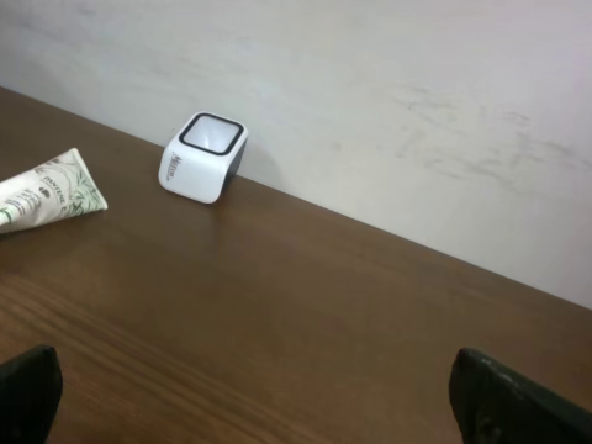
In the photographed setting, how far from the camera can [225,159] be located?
1.720ft

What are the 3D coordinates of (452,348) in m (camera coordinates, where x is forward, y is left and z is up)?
(0.432, -0.160, -0.131)

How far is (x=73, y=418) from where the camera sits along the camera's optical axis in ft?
0.782

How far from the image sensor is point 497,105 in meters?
0.538

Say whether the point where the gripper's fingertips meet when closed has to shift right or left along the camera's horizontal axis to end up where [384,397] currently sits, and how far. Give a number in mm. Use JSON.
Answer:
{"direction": "right", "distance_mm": 82}

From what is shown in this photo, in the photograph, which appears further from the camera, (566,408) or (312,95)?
(312,95)

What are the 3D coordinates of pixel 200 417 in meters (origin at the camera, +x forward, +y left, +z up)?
(0.269, 0.066, -0.134)

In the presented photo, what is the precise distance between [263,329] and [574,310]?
48.0cm

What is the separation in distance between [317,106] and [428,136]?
160 millimetres

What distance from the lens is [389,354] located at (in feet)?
1.284

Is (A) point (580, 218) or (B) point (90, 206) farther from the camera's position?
(A) point (580, 218)

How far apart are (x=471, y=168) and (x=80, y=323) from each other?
51.9cm

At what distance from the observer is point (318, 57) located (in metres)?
0.562

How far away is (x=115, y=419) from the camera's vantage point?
24.7cm

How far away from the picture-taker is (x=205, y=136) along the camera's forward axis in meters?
0.550

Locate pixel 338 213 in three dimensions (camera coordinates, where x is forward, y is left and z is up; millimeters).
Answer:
(645, -65, 13)

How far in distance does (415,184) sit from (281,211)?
0.650ft

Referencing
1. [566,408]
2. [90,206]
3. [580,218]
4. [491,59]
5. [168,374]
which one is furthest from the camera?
[580,218]

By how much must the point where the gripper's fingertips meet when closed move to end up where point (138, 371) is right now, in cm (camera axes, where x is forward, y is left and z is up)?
(18.9, 10.5, -7.6)

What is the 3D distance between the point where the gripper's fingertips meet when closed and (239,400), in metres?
0.222

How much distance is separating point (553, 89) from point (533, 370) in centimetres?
33.3

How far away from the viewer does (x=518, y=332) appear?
50.2 cm

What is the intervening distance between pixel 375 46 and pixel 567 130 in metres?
0.262

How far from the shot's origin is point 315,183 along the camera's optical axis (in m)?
0.638

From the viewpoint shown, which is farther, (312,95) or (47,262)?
(312,95)

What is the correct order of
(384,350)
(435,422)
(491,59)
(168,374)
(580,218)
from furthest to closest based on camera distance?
(580,218)
(491,59)
(384,350)
(435,422)
(168,374)

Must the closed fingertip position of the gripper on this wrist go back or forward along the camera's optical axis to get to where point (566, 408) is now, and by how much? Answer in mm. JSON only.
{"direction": "back", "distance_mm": 24}
